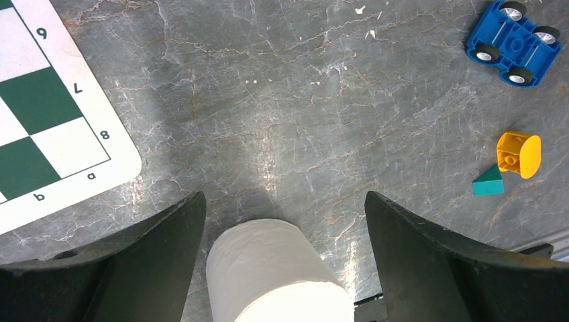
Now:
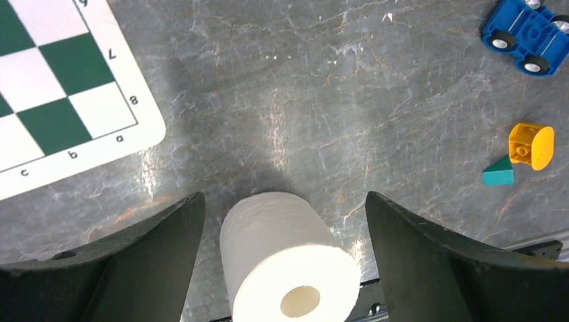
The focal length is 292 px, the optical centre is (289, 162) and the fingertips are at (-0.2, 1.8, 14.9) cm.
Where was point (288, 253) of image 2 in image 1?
[278, 293]
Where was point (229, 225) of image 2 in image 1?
[215, 258]
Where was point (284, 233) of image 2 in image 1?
[273, 269]
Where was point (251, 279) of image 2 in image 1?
out of view
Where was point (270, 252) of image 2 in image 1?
[258, 293]
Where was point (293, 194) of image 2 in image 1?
[281, 220]
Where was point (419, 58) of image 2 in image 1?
[404, 74]
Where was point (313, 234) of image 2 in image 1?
[303, 269]
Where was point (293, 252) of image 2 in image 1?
[283, 291]
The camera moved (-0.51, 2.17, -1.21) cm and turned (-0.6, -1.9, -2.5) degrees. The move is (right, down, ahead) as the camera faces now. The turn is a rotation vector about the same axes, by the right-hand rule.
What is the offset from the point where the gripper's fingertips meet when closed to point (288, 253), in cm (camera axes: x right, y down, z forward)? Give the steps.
Same point in image 1: (278, 293)
Lens distortion: small
With the camera's turn undone = (278, 293) rotated by (0.6, 1.9, 2.5) degrees = (282, 289)
Disparity in y = 289 - 253 = 36 px
Pixels from centre = 289 - 162 = 127 px
Depth = (focal length * move down - pixels from centre * move ahead) / disparity = (292 * 2.17 - 127 * (-1.21)) / 36 = (633.64 - (-153.67)) / 36 = 787.31 / 36 = 21.9 cm
Right of the camera = (x - centre x) * depth / focal length = (288 - 289) * 21.9 / 292 = -0.1 cm
Down from the camera = (y - centre y) * depth / focal length = (253 - 162) * 21.9 / 292 = 6.8 cm
Offset = (right, down, depth) - fingertips = (-0.1, 6.8, 21.9) - (-0.2, 1.8, 14.9) = (0.1, 5.0, 7.0) cm
If I closed now, would that point be between the fingertips? no
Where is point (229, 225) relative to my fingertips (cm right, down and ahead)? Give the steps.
Same point in image 1: (215, 258)
Lens distortion: small
With the camera's turn undone = (215, 258) rotated by (0.6, 1.9, 2.5) degrees = (221, 251)
Disparity in y = 251 - 225 = 26 px
Pixels from centre = 251 - 162 = 89 px
Depth = (focal length * move down - pixels from centre * move ahead) / disparity = (292 * 2.17 - 89 * (-1.21)) / 26 = (633.64 - (-107.69)) / 26 = 741.33 / 26 = 28.5 cm
Right of the camera = (x - centre x) * depth / focal length = (229 - 289) * 28.5 / 292 = -5.9 cm
Down from the camera = (y - centre y) * depth / focal length = (225 - 162) * 28.5 / 292 = 6.1 cm
Offset = (right, down, depth) - fingertips = (-5.9, 6.1, 28.5) - (-0.2, 1.8, 14.9) = (-5.7, 4.3, 13.6) cm
If I closed now, would that point be between the fingertips? no
